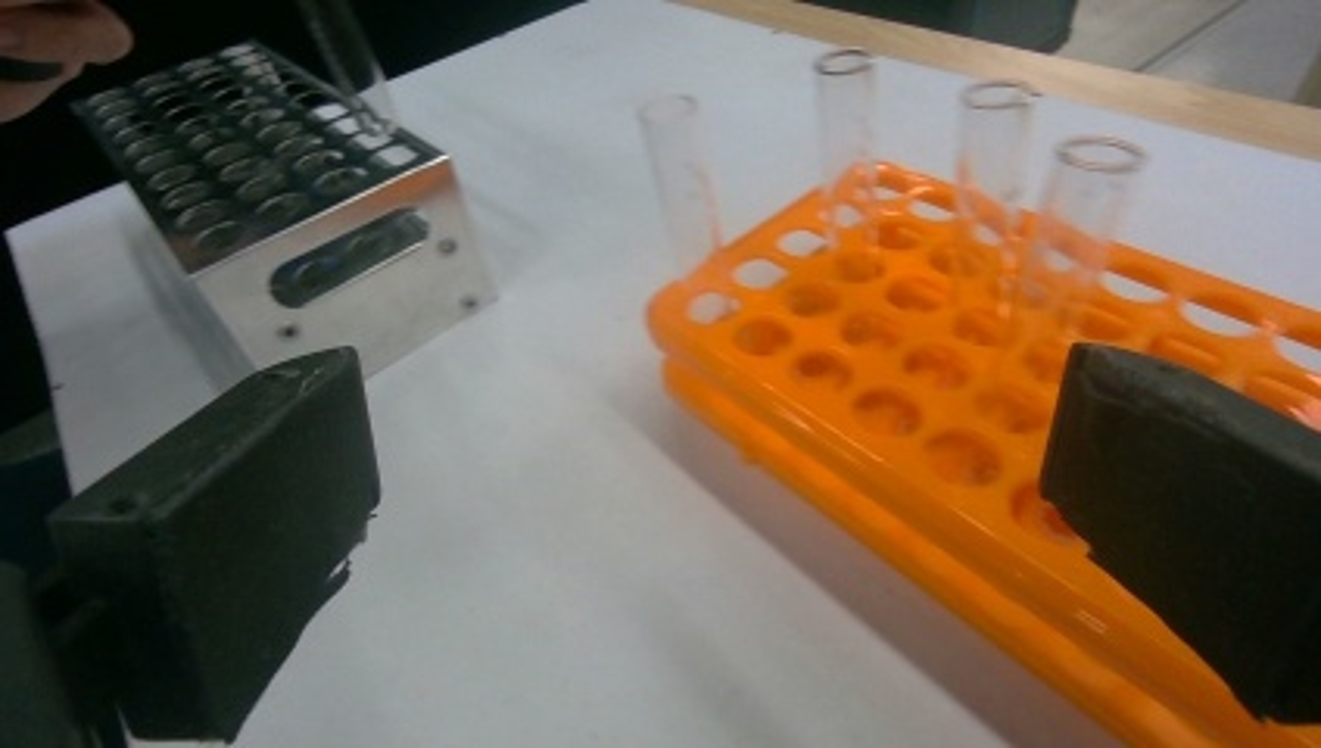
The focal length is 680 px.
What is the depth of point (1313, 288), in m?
0.255
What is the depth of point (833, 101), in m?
0.181
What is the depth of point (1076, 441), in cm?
7.8
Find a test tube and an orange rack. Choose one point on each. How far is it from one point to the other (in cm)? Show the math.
Test tube: at (671, 113), depth ≈ 17.5 cm
Orange rack: at (845, 363), depth ≈ 19.4 cm
Offset across the image ≈ 8.2 cm
Depth offset = 19.4 - 17.5 = 1.9 cm
Straight-line distance = sqrt(offset across the image^2 + depth offset^2) = sqrt(8.2^2 + 1.9^2) = 8.4 cm
